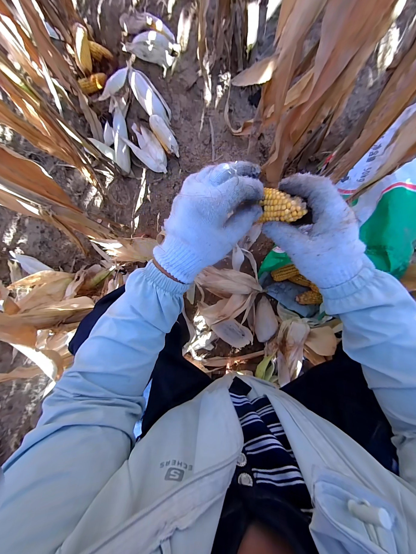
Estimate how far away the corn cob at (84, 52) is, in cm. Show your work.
Edge pixels: (78, 23), (85, 75)
Physical size ≈ 22.4 cm
Size in pixels = √((85 - 78)² + (75 - 23)²) = 52 px
Focal length ≈ 200 px
Depth = focal length · physical size / size in pixels = 200 · 22.4 / 52 = 86.2 cm
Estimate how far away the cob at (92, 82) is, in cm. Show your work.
Edge pixels: (80, 87), (107, 77)
Physical size ≈ 12.8 cm
Size in pixels = √((107 - 80)² + (87 - 77)²) = 29 px
Depth = focal length · physical size / size in pixels = 200 · 12.8 / 29 = 88.3 cm
